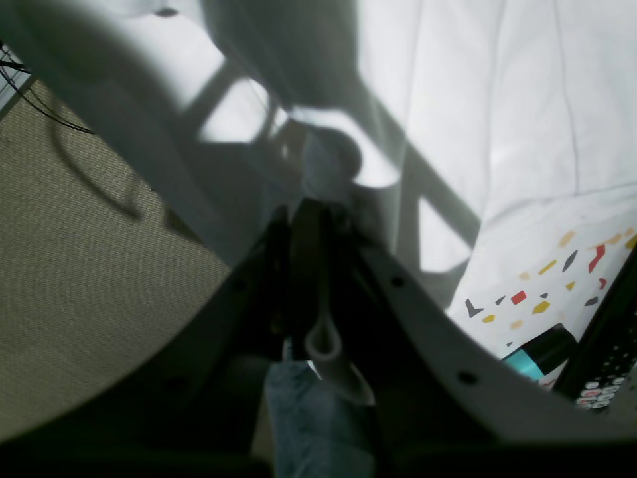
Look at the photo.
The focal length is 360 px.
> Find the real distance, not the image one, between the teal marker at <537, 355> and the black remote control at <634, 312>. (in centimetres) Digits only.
7.5
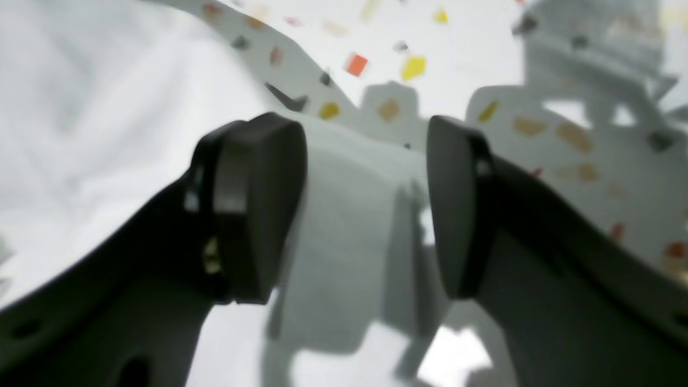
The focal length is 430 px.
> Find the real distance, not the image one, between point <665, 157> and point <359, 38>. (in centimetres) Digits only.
13.2
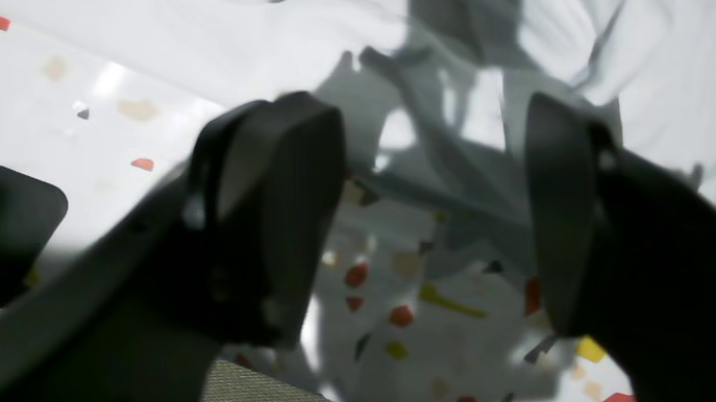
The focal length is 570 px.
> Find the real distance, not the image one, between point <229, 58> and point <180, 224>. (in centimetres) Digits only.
14.8
